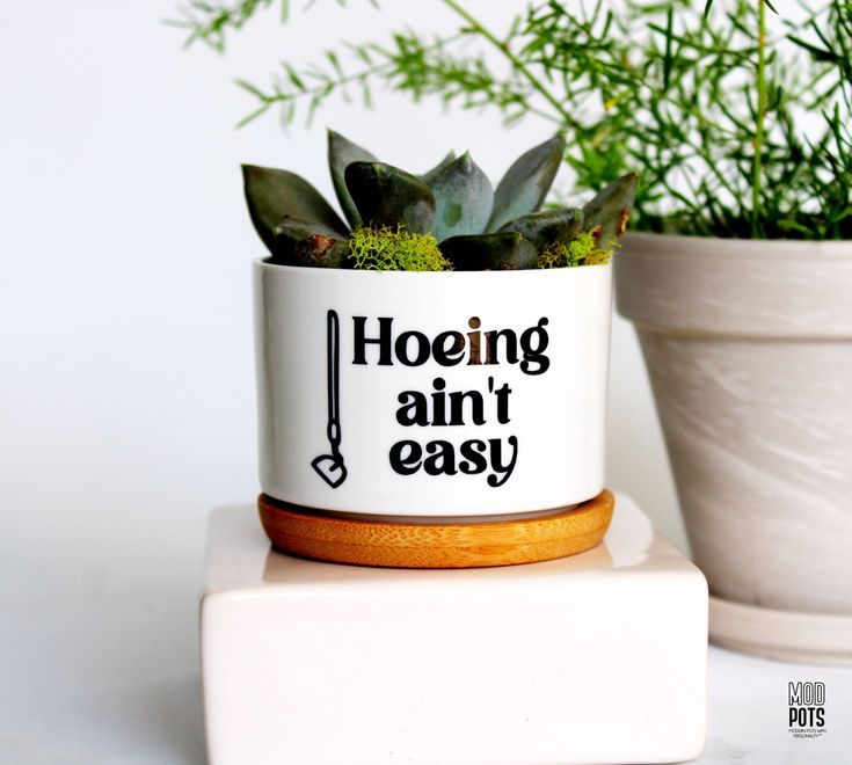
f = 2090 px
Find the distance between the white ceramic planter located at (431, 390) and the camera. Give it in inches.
18.9 inches
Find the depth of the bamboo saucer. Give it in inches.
19.0 inches
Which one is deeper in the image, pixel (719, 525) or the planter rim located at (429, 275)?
Pixel (719, 525)
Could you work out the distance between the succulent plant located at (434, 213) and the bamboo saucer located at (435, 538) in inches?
3.0 inches
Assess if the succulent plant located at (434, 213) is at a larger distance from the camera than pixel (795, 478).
No
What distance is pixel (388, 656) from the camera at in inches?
18.8 inches
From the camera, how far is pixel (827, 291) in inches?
21.2 inches
